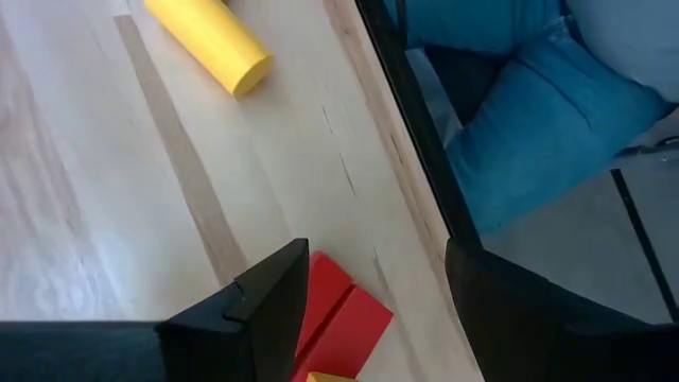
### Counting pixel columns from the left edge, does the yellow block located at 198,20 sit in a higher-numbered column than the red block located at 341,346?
no

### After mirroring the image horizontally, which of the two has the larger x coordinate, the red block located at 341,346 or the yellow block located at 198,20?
the yellow block

